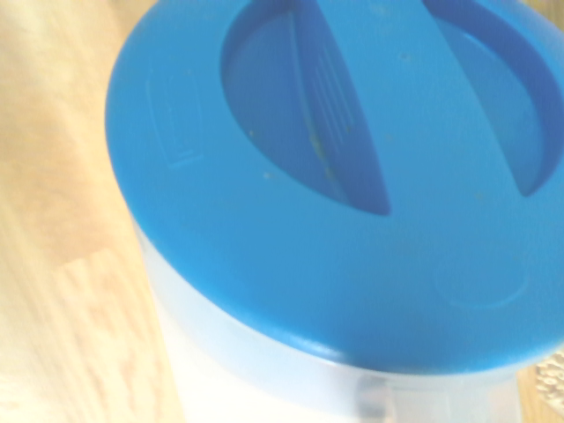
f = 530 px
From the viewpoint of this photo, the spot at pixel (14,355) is 0.38 metres away.
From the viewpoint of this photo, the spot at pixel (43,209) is 0.36 metres away.
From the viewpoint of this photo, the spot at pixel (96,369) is 0.40 metres away.
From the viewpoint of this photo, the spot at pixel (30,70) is 0.33 metres away.
